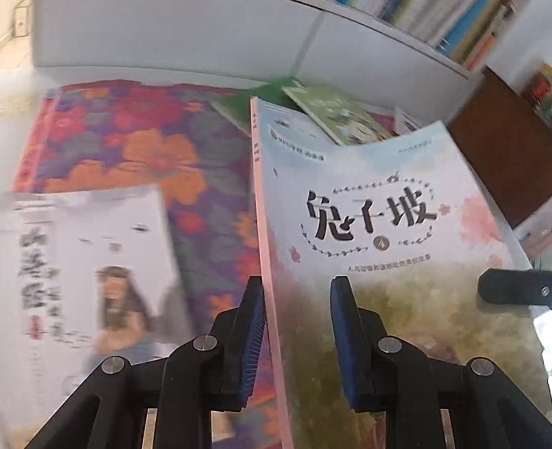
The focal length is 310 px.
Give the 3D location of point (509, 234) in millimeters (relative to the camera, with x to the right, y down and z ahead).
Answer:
(544, 31, 574)

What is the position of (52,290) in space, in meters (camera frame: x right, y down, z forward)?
(-0.174, 0.053, 0.190)

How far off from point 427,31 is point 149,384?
78.0 cm

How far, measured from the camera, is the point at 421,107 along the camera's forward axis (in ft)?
2.294

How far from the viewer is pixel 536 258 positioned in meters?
1.425

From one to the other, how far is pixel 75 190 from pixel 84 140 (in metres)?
0.074

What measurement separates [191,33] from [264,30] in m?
0.125

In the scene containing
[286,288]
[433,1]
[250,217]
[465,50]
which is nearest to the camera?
[286,288]

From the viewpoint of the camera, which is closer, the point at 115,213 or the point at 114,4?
the point at 115,213

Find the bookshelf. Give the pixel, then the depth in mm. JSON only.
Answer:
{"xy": [251, 17], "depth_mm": 428}

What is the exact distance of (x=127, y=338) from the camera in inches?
7.70

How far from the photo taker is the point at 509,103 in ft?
1.854

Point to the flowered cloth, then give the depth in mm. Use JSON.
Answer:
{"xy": [162, 152], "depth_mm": 339}

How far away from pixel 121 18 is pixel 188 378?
0.511 metres

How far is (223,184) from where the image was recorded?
0.346 metres

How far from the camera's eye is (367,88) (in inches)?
24.36

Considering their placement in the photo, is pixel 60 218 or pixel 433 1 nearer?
pixel 60 218

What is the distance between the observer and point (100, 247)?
0.739 feet

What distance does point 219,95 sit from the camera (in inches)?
17.58
